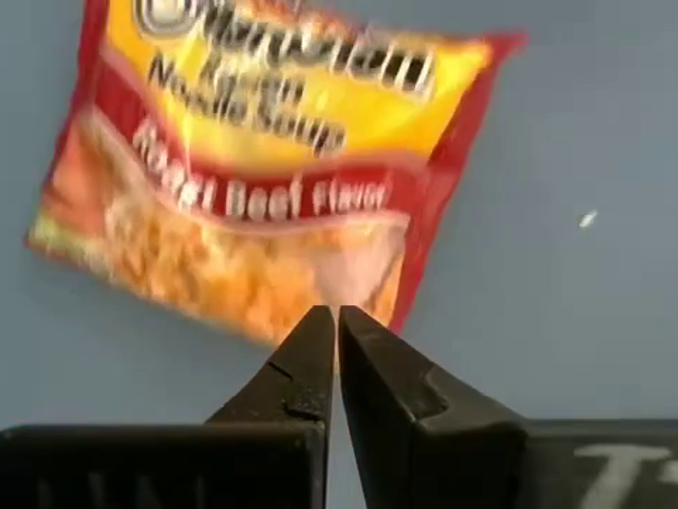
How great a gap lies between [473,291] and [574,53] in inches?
3.48

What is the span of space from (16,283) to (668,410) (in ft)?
0.81

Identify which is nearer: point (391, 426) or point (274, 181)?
point (391, 426)

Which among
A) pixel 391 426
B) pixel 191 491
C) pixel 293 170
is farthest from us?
pixel 293 170

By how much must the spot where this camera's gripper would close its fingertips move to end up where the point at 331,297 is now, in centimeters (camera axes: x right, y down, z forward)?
(-0.4, -0.4, 4.2)

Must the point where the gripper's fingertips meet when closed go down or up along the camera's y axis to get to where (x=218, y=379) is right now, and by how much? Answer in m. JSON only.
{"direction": "down", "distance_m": 0.030}

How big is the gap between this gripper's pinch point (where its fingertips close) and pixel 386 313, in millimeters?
49

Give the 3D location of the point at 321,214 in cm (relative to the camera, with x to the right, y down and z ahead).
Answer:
(-0.6, -1.3, 14.8)

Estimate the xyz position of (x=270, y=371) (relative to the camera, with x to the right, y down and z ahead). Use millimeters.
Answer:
(-11, 18, 72)

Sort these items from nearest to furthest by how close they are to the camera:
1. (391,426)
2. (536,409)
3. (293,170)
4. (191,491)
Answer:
(191,491), (391,426), (293,170), (536,409)

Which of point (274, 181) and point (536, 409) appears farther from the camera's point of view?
point (536, 409)

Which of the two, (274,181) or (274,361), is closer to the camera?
(274,361)

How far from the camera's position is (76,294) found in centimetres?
17.2

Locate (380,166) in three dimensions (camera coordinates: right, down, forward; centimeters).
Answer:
(1.3, -2.8, 14.7)

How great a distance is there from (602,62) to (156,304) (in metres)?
0.18

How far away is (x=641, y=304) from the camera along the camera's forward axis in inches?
6.53

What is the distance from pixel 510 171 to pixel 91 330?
6.59 inches

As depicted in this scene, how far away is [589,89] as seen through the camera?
0.535 ft

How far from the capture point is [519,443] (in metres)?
0.04

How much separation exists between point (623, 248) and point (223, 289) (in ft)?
0.45

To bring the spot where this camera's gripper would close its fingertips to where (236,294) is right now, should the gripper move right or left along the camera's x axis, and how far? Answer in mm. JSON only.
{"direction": "left", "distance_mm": 36}

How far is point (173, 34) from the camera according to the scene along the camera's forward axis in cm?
14.7

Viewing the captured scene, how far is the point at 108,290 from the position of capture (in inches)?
6.75

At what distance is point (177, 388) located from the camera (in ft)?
0.56

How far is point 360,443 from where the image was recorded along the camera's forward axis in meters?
0.09

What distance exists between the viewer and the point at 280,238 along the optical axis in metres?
0.15

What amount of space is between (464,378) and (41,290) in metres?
0.17
